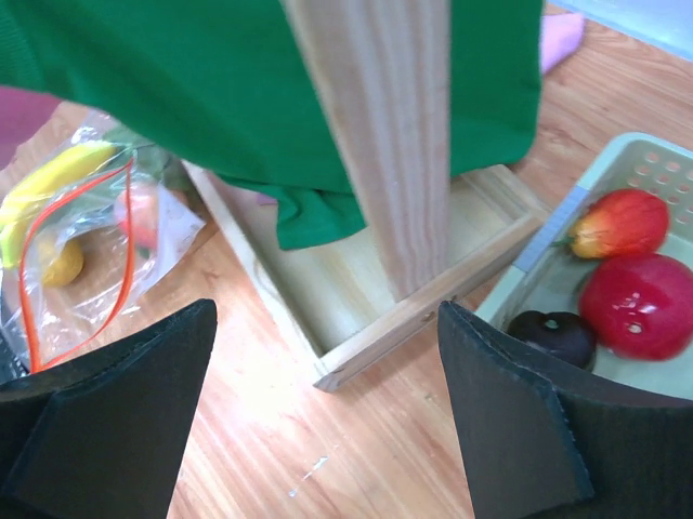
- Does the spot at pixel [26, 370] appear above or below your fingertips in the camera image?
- Below
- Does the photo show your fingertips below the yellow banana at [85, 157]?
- Yes
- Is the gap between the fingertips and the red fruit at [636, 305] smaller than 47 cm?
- Yes
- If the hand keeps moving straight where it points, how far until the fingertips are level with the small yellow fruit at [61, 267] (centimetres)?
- Approx. 19.5 cm
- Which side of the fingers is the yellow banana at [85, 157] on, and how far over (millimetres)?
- Left 260 mm
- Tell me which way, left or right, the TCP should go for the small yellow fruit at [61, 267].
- Left
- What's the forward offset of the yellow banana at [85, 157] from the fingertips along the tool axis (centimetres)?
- Approx. 27.4 cm
